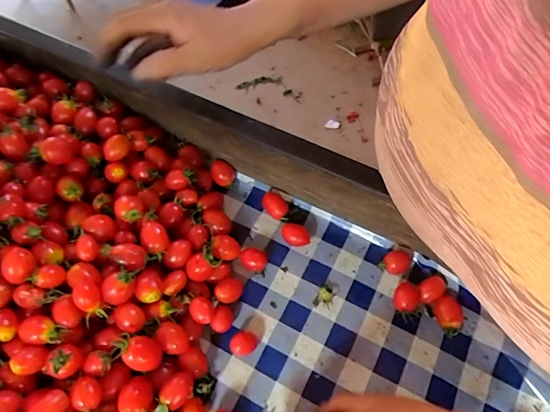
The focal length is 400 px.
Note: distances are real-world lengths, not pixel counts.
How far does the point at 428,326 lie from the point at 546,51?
286mm

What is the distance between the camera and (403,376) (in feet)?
1.187

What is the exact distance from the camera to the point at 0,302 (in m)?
0.332

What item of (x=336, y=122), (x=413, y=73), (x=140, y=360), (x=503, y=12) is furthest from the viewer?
(x=336, y=122)

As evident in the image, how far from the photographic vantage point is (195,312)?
0.377 m

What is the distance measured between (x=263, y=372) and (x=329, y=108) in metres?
1.502

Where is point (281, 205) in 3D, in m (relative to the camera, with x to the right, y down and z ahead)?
(0.007, -0.001, 0.440)

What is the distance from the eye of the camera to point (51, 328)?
0.333 meters

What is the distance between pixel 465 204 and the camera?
217 millimetres

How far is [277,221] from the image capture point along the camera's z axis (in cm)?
44.5

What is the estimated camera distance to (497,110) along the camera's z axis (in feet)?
0.629

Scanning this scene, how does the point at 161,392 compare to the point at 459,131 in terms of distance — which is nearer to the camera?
the point at 459,131

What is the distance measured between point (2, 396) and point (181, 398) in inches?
5.41

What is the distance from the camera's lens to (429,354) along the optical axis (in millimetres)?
373

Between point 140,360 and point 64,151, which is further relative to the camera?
point 64,151

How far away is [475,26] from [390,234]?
0.811ft

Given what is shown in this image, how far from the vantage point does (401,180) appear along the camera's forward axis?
0.250 m

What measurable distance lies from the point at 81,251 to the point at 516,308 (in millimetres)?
338

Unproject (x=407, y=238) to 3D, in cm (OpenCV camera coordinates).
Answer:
(13.2, 3.3, 39.9)

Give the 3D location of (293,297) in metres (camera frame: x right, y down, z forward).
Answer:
(0.019, 0.092, 0.406)

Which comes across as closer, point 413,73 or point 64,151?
point 413,73

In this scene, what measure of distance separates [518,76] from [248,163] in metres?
0.291

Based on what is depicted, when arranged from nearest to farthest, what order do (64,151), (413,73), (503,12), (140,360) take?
1. (503,12)
2. (413,73)
3. (140,360)
4. (64,151)
